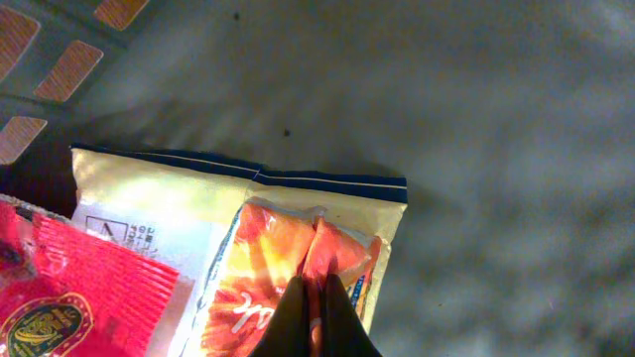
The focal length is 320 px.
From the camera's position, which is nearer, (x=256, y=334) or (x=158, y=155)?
(x=256, y=334)

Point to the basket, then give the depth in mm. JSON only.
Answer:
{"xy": [476, 149], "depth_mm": 124}

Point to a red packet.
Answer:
(80,288)

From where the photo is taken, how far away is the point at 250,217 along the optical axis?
11.7 cm

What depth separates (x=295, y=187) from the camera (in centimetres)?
13.0

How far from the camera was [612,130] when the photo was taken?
0.381ft

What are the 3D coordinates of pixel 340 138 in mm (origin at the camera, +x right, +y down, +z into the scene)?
(9, -16, 129)

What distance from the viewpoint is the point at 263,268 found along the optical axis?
0.114 m

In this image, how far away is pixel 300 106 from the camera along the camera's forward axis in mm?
130

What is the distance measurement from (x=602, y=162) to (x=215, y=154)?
0.489 ft

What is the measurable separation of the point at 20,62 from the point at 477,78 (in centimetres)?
15.6

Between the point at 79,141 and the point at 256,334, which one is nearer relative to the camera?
the point at 256,334

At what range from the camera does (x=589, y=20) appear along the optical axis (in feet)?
0.368

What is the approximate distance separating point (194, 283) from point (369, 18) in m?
0.121

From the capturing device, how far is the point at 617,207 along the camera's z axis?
119 millimetres

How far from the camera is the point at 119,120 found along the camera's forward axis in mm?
134

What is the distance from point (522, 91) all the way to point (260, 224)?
109 mm

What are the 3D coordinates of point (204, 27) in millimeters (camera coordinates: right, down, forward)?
(-46, -61, 128)
